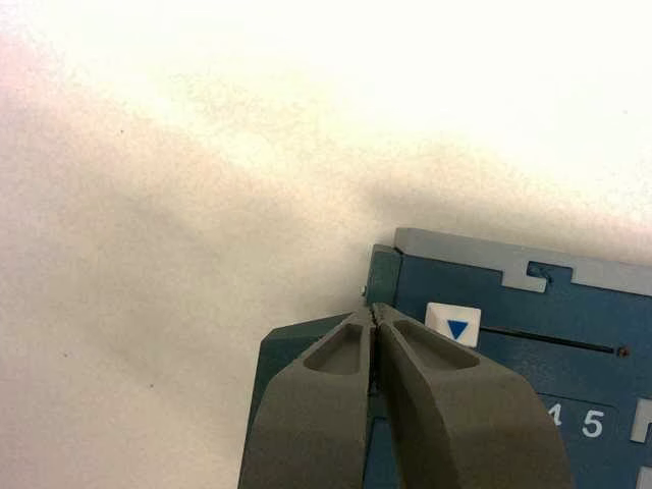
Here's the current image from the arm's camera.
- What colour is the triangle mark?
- Blue
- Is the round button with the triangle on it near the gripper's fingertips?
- The white piece with the triangle is near the fingertips, but it is square-shaped rather than round.
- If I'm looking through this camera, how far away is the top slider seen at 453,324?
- around 14.9 centimeters
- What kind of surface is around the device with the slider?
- It is a plain, pale surface with a few tiny dark specks.
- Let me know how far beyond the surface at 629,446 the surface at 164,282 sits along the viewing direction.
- around 10.9 centimeters
